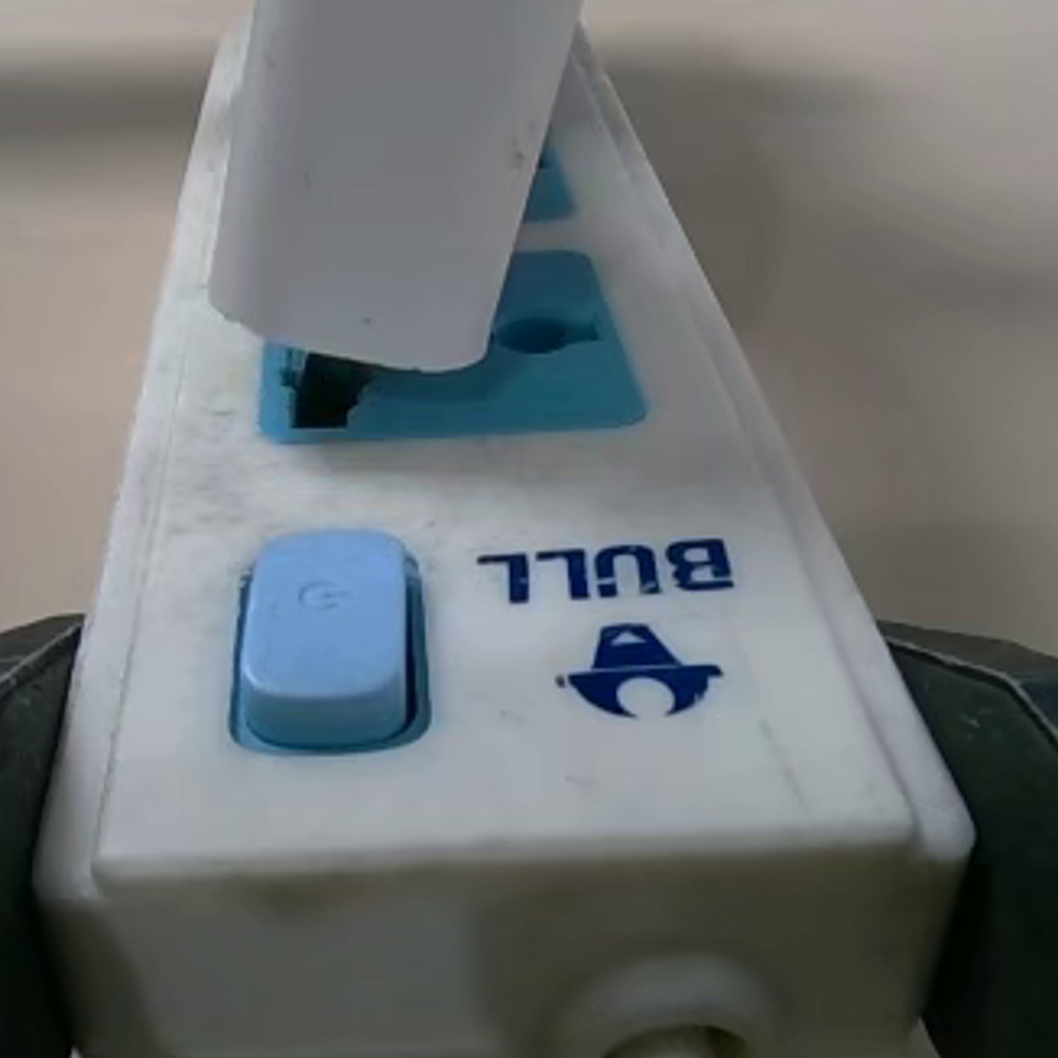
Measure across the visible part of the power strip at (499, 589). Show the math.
Actual size ~ 5.1 cm
Edges: (102, 589), (855, 589)
Size in pixels = 855 - 102 = 753 px
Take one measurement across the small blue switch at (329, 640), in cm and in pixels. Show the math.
Actual size ~ 1.0 cm
Edges: (241, 640), (410, 640)
Size in pixels = 410 - 241 = 169 px
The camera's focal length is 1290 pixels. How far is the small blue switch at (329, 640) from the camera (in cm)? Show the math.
Distance = focal length * actual size / size in pixels = 1290 * 1.0 / 169 = 7.6 cm
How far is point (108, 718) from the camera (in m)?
0.080
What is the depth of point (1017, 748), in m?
0.073
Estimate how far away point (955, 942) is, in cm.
7.7
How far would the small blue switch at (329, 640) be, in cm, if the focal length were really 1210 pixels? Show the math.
Distance = focal length * actual size / size in pixels = 1210 * 1.0 / 169 = 7.2 cm
